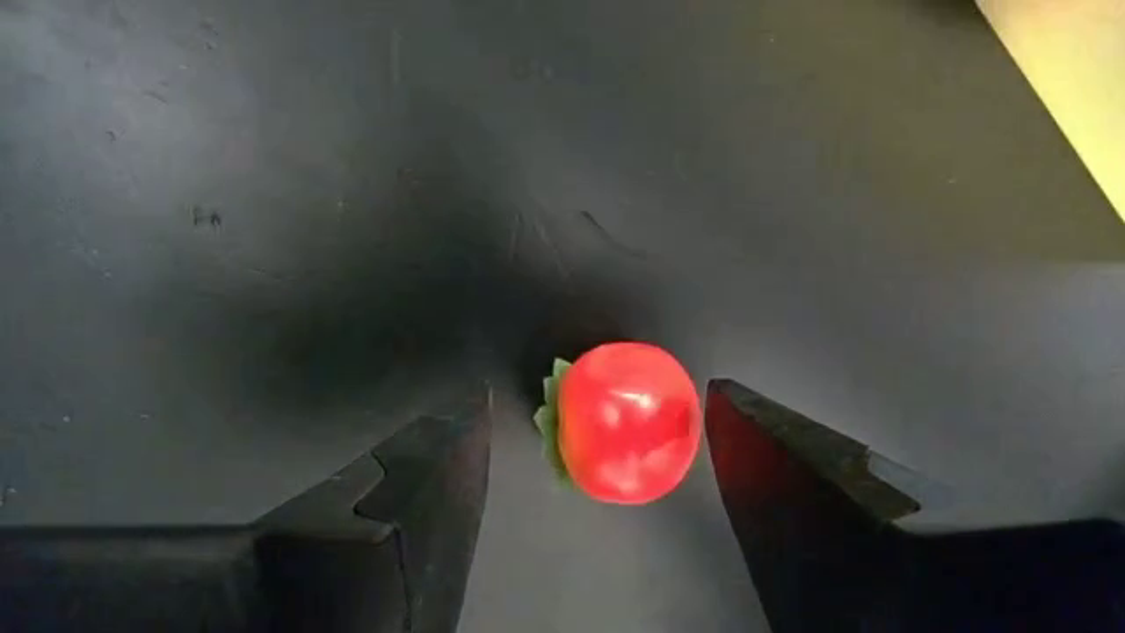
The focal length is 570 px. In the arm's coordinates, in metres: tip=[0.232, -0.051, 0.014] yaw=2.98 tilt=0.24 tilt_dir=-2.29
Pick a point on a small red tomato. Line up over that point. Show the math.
Small red tomato: at (630, 421)
Spot straight below the gripper: (613, 409)
Offset right in the image: about 0.002 m
Offset up in the image: about -0.002 m
Image right, in the arm's axes = (cos(yaw), sin(yaw)) = (cos(2.98), sin(2.98)) = (-0.987, 0.161)
Image up, in the arm's axes = (-sin(yaw), cos(yaw)) = (-0.161, -0.987)
Move = offset right * image right + offset up * image up = 0.002 * (-0.987, 0.161) + (-0.002) * (-0.161, -0.987) = (-0.002, 0.002) m
Target = tip + move = (0.232, -0.051) + (-0.002, 0.002) = (0.230, -0.049) m
Distance to move = sqrt((-0.002)^2 + 0.002^2) = 0.003 m
Lined up already (within 0.02 m)? 0.003 < 0.02, so yes
